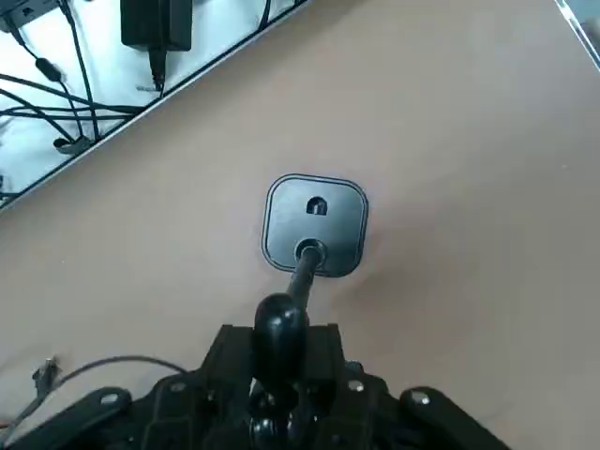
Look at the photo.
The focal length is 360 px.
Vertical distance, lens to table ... 46.3 centimetres.
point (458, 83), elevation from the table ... 0.0 centimetres.
